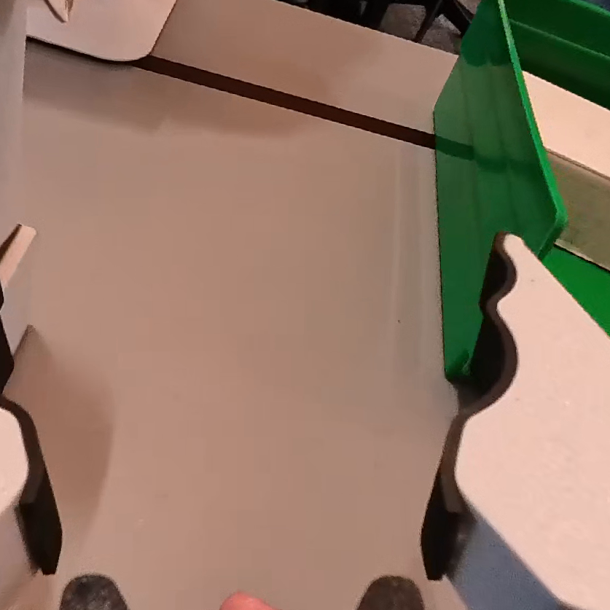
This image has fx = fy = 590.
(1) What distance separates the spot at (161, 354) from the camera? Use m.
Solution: About 0.241 m
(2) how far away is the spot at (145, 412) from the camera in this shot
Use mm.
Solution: About 222 mm
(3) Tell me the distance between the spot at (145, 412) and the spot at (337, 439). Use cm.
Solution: About 7.9 cm
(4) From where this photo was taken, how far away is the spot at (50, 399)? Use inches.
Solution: About 8.3 in
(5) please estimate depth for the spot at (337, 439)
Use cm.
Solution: About 24.7 cm
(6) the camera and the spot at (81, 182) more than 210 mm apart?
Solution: Yes
